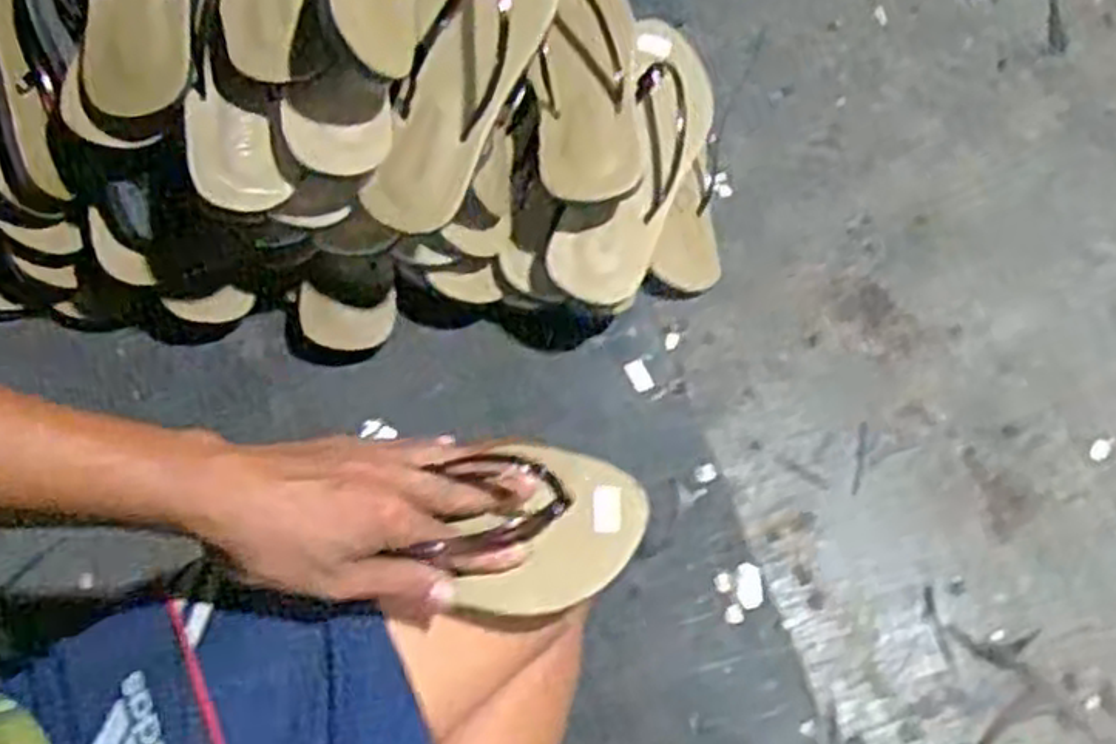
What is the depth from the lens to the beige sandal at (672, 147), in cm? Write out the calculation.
Edges: (686, 38), (575, 306)
Actual size parallel to the image plane ≈ 22.0 cm
Size in the image = √((686 - 575)² + (306 - 38)²) = 290 px
Focal length ≈ 1010 px
Depth = focal length × actual size / size in the image = 1010 × 22.0 / 290 = 76.6 cm
